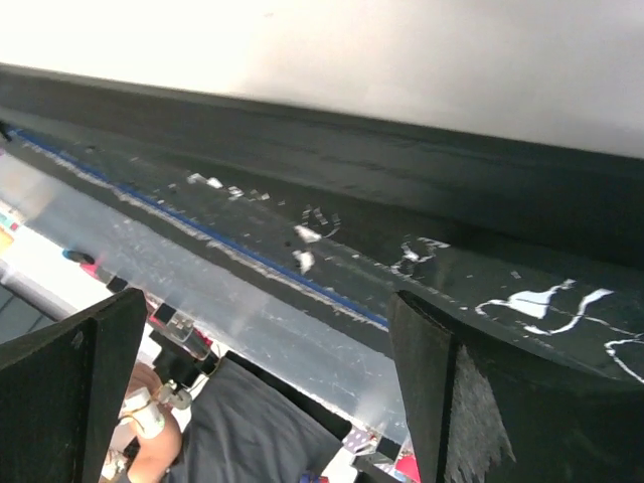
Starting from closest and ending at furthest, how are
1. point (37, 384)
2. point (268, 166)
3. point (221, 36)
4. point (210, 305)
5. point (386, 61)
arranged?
point (37, 384)
point (386, 61)
point (221, 36)
point (268, 166)
point (210, 305)

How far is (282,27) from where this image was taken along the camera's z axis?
11.5 cm

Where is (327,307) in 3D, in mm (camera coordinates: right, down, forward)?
(3, 43, 284)

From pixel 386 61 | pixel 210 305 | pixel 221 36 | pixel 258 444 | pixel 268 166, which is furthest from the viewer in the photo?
pixel 258 444

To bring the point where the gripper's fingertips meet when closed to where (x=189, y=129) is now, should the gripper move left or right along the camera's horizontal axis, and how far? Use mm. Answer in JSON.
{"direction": "left", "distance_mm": 36}

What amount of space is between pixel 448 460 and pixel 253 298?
0.917 ft

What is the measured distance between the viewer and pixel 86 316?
4.24 inches

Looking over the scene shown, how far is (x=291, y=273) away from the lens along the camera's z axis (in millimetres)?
270

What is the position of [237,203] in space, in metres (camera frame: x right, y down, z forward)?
(-0.044, -0.020, 0.225)

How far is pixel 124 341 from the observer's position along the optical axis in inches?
4.91

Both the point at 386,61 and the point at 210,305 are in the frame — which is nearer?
the point at 386,61

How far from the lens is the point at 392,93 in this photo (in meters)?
0.12

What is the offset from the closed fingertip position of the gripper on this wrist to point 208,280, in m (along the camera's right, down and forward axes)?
(-0.086, 0.017, 0.251)

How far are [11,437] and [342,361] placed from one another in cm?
33.6

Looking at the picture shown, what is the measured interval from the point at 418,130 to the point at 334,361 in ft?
1.04

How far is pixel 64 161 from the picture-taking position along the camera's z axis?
0.32 meters

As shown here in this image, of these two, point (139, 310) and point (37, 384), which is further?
point (139, 310)

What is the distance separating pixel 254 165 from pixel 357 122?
0.199 ft

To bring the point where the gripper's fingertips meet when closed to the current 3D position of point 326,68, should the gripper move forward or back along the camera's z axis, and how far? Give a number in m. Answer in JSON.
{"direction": "back", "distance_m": 0.028}

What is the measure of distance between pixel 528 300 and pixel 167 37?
0.514ft

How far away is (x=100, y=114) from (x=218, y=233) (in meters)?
0.10

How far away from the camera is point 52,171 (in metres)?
0.36

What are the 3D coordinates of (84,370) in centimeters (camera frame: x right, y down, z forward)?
(-5.7, 3.1, 9.8)

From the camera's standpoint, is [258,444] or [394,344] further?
[258,444]

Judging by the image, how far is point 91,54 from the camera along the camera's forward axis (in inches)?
6.85

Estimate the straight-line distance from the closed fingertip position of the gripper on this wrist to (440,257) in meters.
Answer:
0.07

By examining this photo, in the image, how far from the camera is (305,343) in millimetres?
406
